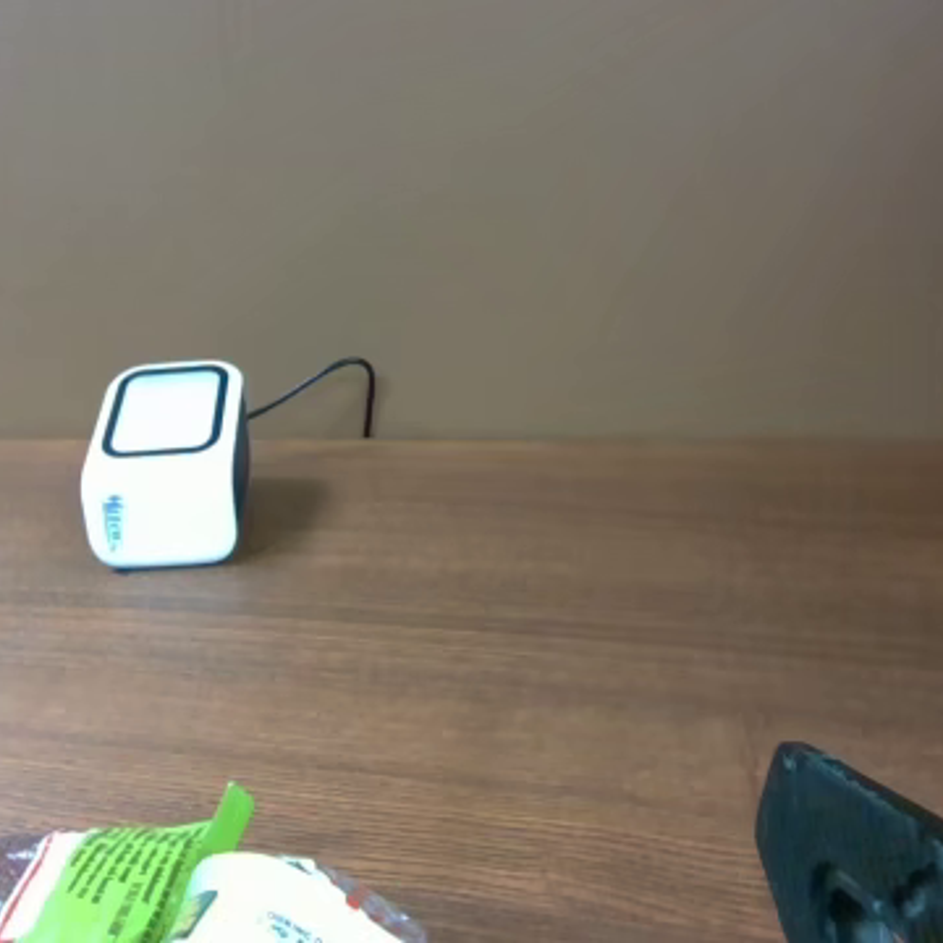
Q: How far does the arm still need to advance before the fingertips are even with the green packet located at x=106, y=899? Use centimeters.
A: 10.7 cm
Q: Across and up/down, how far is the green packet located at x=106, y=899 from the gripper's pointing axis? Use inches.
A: left: 3.0 in / down: 6.1 in
